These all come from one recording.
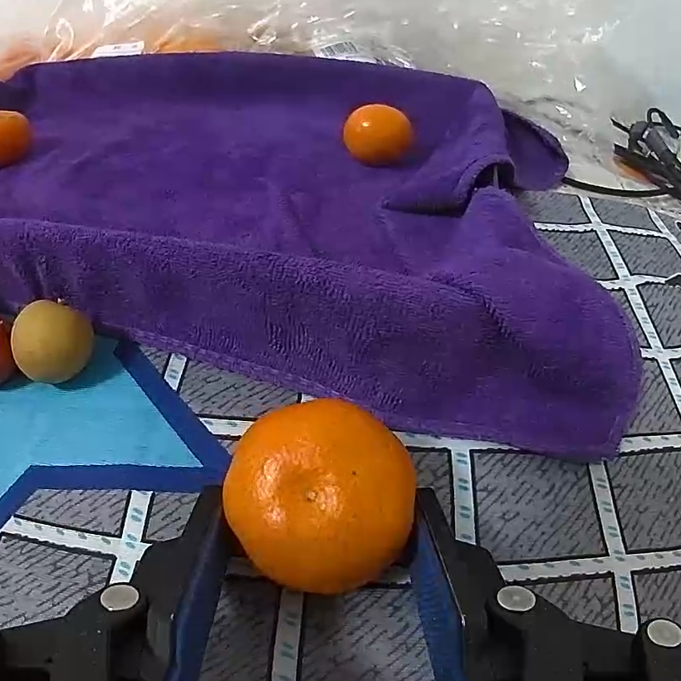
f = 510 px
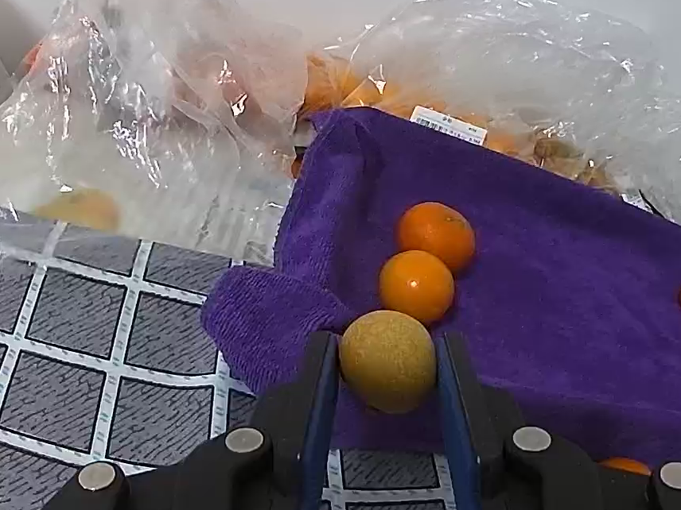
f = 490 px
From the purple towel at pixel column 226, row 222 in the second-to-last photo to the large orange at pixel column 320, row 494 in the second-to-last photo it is 13.8 centimetres.
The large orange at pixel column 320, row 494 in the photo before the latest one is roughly 3.9 centimetres across.
